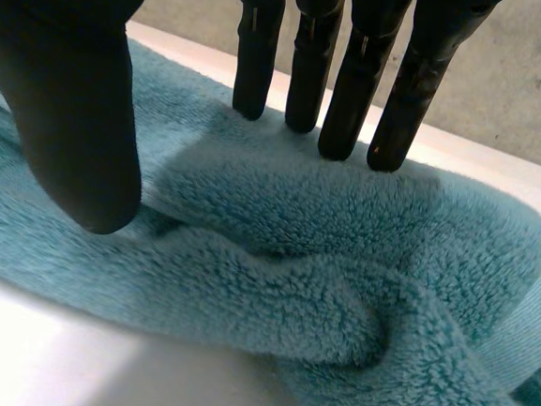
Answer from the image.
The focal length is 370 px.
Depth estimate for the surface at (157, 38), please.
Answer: Looks like 656 millimeters.
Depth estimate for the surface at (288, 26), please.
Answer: Looks like 625 millimeters.
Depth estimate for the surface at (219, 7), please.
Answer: Looks like 660 millimeters.
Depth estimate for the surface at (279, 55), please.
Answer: Looks like 649 millimeters.
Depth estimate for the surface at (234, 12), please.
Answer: Looks like 652 millimeters.
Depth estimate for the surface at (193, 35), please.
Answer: Looks like 697 millimeters.
